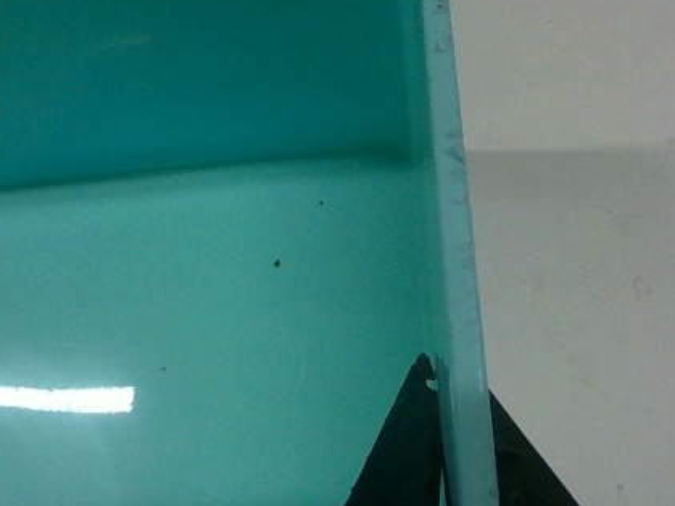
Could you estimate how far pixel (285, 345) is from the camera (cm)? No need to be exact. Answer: About 17 cm.
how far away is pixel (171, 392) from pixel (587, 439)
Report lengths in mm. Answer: The distance is about 106 mm.
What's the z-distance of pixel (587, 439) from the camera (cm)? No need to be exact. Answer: It's 15 cm away.
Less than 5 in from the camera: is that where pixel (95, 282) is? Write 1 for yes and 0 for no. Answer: 0
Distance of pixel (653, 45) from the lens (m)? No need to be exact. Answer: Maybe 0.19 m.
